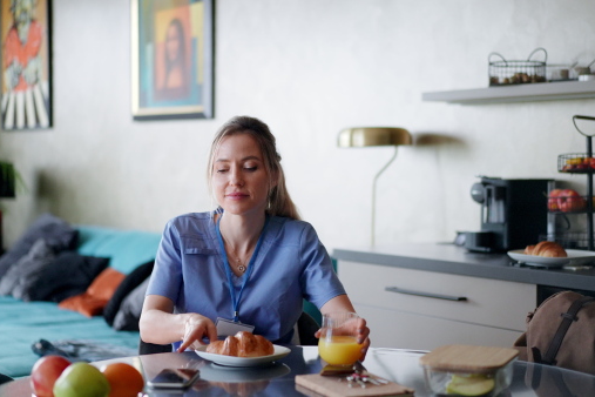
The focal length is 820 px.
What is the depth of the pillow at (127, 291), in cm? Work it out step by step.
Edges: (150, 259), (132, 331)
Real span ≈ 34.7 cm
Span in the image = sqrt((150 - 132)^2 + (331 - 259)^2) = 74 px
Depth = focal length * real span / span in the image = 820 * 34.7 / 74 = 384.5 cm
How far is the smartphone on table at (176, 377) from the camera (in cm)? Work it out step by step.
Edges: (151, 379), (196, 380)
Real span ≈ 7.9 cm
Span in the image = sqrt((196 - 151)^2 + (380 - 379)^2) = 45 px
Depth = focal length * real span / span in the image = 820 * 7.9 / 45 = 144.0 cm
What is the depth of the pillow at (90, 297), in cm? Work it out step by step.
Edges: (74, 311), (124, 274)
Real span ≈ 33.1 cm
Span in the image = sqrt((124 - 74)^2 + (311 - 274)^2) = 62 px
Depth = focal length * real span / span in the image = 820 * 33.1 / 62 = 437.8 cm
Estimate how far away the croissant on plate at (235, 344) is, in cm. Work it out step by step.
Edges: (206, 346), (273, 346)
Real span ≈ 13.0 cm
Span in the image = 273 - 206 = 67 px
Depth = focal length * real span / span in the image = 820 * 13.0 / 67 = 159.1 cm
